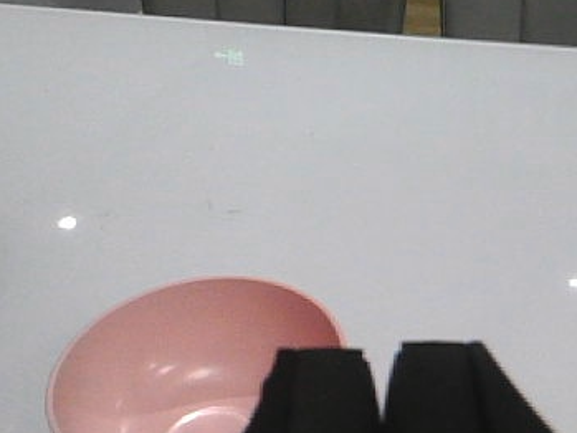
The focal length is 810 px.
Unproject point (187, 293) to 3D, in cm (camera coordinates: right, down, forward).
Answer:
(-5.2, 4.0, 43.1)

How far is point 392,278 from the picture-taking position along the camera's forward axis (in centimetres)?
52.2

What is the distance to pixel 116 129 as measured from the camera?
2.391 feet

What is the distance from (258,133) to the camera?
71.2cm

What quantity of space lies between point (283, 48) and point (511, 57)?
9.63 inches

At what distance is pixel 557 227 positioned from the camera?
56.2cm

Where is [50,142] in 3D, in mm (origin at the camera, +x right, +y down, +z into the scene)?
(-201, -63, 713)

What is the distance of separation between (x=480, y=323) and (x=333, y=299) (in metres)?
0.091

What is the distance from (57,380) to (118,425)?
4.0 cm

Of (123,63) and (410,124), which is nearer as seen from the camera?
(410,124)

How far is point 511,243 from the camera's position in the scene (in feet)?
1.798

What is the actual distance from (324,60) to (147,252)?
1.196ft

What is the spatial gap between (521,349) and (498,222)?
13.4 centimetres

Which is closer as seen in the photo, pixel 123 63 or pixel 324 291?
pixel 324 291

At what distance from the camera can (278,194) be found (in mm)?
621

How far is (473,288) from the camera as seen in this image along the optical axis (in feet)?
1.669

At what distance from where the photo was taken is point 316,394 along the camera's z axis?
10.5 centimetres

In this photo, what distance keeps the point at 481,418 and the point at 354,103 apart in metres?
0.668

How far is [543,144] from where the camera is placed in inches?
26.20

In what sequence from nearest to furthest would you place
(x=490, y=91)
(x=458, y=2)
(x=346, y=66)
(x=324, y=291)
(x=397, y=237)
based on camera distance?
(x=324, y=291) → (x=397, y=237) → (x=490, y=91) → (x=346, y=66) → (x=458, y=2)

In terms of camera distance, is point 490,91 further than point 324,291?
Yes

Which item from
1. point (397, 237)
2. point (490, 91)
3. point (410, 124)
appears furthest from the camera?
point (490, 91)

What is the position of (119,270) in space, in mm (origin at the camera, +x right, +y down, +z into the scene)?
(-109, 35, 548)
